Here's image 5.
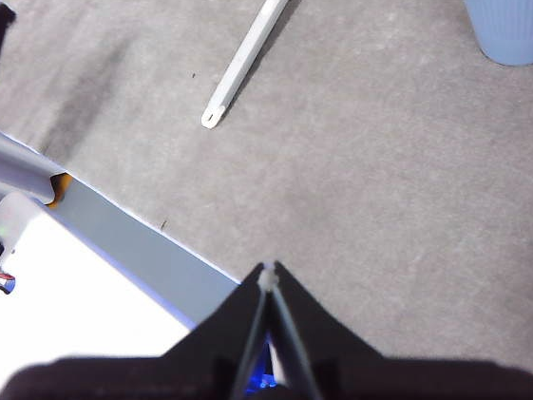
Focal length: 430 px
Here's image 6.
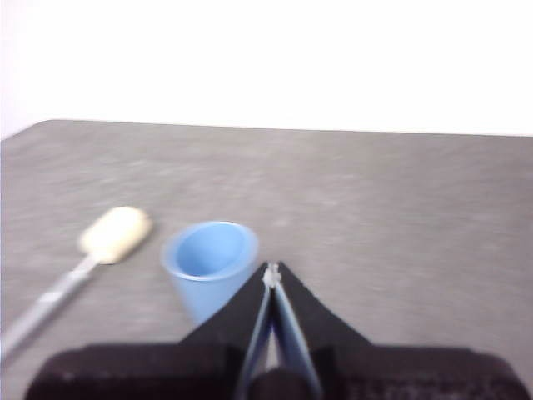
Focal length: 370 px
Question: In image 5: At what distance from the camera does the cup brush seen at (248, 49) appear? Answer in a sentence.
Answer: That's 400 mm.

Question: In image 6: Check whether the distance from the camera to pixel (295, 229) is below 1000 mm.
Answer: yep

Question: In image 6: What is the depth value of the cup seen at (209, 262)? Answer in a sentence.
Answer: I'd say 402 mm.

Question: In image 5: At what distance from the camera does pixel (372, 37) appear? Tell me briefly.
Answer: Estimated at 351 mm.

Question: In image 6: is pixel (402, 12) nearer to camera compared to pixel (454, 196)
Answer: nope

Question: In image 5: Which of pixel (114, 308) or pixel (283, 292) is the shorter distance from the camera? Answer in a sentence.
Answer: Pixel (283, 292) is the nearer one.

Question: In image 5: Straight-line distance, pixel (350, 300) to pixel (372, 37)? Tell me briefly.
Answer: Somewhere around 213 mm.

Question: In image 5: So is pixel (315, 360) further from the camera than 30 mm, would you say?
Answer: yep

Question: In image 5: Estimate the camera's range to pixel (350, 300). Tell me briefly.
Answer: Roughly 297 mm from the viewpoint.

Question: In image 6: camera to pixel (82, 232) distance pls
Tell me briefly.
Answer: Approximately 571 mm.

